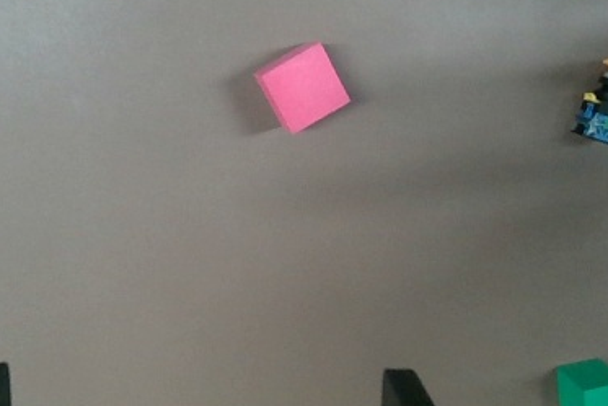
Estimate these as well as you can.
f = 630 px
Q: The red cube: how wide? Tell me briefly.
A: The real width of the red cube is roughly 0.065 m.
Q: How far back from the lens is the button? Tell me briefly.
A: The distance between the lens and the button is 0.607 m.
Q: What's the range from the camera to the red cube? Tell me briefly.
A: In camera coordinates, the red cube has a depth of 0.549 m.
